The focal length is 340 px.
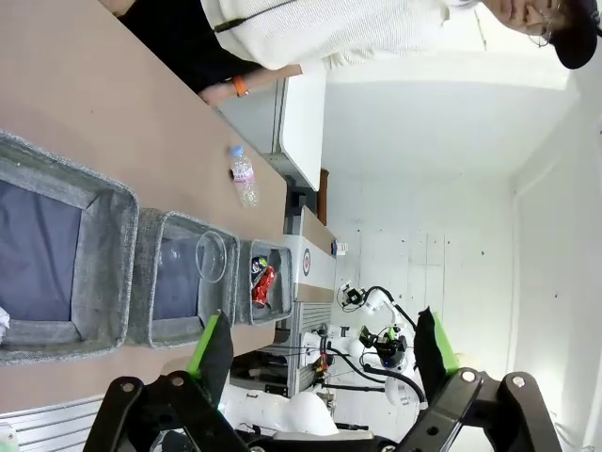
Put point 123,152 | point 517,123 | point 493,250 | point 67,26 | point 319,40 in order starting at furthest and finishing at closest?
point 493,250 > point 517,123 > point 319,40 > point 123,152 > point 67,26

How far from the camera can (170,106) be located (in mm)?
606

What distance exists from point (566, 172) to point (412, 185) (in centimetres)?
173.8

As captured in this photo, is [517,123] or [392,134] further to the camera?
[392,134]

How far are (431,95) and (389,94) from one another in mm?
301

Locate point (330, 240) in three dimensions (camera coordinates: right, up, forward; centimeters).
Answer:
(21.5, -8.5, 282.3)

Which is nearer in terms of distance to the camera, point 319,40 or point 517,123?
point 319,40

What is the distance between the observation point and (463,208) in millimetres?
3386

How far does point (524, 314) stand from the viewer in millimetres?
2732

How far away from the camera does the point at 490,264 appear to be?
126.22 inches

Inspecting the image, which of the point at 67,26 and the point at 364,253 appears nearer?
the point at 67,26

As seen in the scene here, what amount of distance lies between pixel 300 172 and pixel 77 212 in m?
1.170

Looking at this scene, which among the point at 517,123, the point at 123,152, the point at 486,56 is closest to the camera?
the point at 123,152

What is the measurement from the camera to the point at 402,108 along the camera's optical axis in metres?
2.417

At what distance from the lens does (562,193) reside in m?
2.143

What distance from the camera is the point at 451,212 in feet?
11.205

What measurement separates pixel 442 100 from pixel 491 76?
1.435 ft

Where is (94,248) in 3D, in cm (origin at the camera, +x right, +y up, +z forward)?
(-30.4, -2.6, 43.0)

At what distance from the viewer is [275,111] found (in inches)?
51.18

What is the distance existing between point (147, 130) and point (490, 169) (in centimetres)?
336.6

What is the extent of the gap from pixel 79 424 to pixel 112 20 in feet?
2.460

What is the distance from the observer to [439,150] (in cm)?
292.6

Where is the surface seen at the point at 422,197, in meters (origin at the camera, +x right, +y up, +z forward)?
(1.272, 0.356, 3.526)
